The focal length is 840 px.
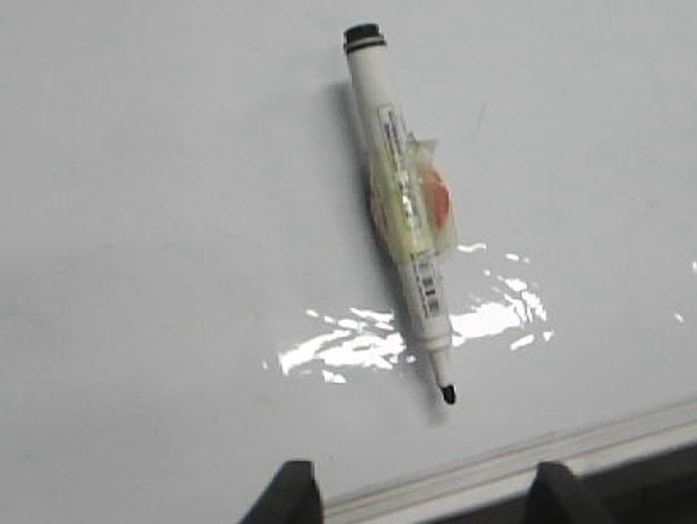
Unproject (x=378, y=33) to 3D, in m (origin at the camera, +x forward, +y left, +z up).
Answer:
(0.296, -0.011, 0.080)

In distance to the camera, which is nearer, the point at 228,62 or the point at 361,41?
the point at 361,41

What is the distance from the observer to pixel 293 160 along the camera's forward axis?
0.319 metres

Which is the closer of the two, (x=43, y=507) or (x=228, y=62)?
(x=43, y=507)

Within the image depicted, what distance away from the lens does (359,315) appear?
318mm

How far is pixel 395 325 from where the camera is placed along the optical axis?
0.319m

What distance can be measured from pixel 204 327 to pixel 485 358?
0.350ft

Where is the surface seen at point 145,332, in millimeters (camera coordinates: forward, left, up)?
(307, 72, -25)

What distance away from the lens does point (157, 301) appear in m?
0.309

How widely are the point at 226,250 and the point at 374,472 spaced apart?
9.9cm

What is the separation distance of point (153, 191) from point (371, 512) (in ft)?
0.465

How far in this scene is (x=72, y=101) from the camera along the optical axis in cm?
31.1

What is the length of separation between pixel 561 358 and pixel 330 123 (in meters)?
0.129

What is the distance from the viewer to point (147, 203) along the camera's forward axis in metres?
0.311

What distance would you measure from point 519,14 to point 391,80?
7.1 cm

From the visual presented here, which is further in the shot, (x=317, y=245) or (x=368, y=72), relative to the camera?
(x=317, y=245)

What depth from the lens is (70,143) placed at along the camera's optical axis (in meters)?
0.310

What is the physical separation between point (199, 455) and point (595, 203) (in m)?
0.181

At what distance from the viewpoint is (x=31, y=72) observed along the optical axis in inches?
12.20

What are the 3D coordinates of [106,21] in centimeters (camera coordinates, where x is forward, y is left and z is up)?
(31.4, 8.6, 8.6)

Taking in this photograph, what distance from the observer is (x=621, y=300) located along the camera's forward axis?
0.331m
